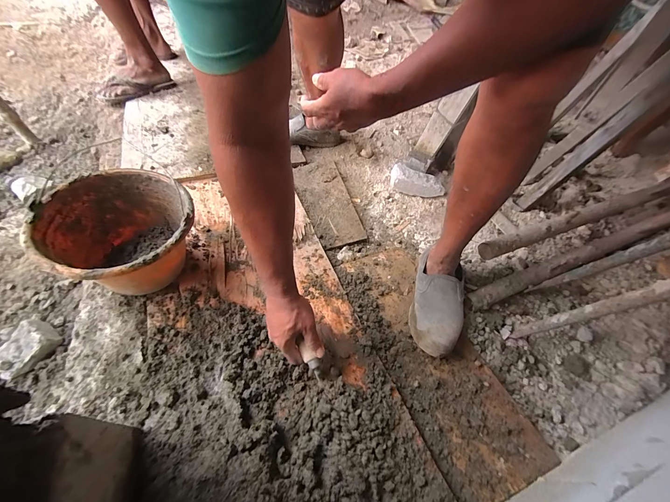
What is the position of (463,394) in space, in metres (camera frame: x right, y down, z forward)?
(0.234, 0.262, 0.512)

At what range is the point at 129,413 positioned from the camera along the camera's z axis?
0.453 m

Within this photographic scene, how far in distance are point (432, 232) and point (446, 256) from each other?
20.2cm

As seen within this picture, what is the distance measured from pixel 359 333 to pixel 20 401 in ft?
1.503

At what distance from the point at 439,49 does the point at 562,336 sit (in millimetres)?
628

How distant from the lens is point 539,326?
1.676ft

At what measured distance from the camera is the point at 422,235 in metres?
0.765

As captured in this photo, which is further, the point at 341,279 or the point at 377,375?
the point at 341,279

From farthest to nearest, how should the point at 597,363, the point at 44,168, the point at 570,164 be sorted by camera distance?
the point at 44,168
the point at 570,164
the point at 597,363

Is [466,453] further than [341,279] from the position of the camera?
No

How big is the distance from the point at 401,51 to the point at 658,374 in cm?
153.1

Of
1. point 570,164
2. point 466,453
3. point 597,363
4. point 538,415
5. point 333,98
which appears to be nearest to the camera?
point 333,98

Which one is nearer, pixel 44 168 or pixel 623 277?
pixel 623 277

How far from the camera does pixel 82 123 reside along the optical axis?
921mm

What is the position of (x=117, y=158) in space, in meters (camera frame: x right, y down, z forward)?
(-0.614, -0.261, 0.792)

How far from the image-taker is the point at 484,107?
0.402 metres

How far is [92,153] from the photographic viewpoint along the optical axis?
33.53 inches

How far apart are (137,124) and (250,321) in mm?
742

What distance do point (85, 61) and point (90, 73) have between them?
0.175 m

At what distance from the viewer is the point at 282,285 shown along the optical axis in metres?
0.422

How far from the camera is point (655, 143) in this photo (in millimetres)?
1134

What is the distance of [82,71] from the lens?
1114mm

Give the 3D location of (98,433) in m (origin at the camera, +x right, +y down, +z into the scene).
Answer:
(-0.287, 0.221, 0.340)
